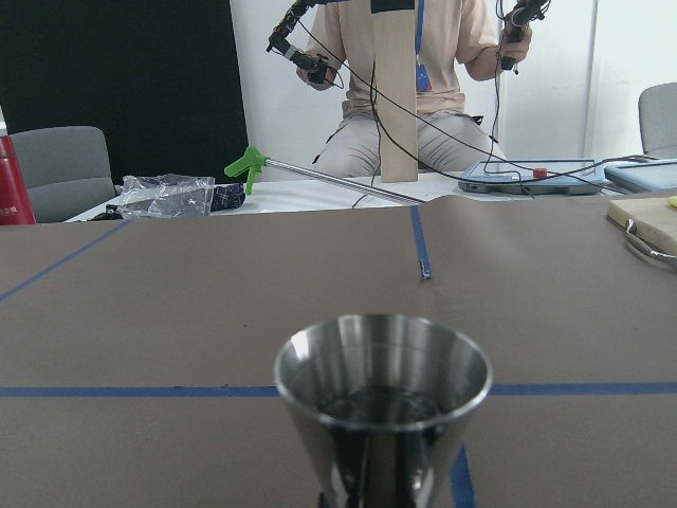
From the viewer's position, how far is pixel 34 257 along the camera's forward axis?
22.93 inches

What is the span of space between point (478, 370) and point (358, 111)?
1578 mm

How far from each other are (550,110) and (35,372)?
2563 millimetres

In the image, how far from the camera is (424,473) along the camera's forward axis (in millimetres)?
156

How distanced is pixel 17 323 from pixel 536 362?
16.23 inches

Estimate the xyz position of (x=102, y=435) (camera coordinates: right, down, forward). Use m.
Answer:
(-0.133, 0.100, 0.275)

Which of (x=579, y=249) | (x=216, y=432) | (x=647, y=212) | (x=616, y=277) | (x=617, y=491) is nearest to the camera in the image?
(x=617, y=491)

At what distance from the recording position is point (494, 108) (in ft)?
7.996

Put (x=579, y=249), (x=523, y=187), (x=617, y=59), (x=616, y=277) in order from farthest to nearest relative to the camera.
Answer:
1. (x=617, y=59)
2. (x=523, y=187)
3. (x=579, y=249)
4. (x=616, y=277)

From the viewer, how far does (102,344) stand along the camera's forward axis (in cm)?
37.2

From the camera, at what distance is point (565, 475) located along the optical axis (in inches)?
8.79

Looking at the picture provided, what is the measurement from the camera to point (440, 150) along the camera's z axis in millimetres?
1494

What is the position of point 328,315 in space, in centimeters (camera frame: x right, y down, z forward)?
(-0.8, 4.6, 38.6)

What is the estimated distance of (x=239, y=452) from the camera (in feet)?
0.832

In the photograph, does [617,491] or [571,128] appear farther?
[571,128]

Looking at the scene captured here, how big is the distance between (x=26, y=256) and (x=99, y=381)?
1.149 feet

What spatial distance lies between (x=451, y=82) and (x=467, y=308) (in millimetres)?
1426

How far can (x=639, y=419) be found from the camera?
0.252 m

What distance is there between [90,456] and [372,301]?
22.6 cm

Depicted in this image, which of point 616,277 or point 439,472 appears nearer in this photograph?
point 439,472

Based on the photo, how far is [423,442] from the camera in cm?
15.0

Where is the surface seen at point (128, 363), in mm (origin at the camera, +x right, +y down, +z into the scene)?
(-148, 75, 345)
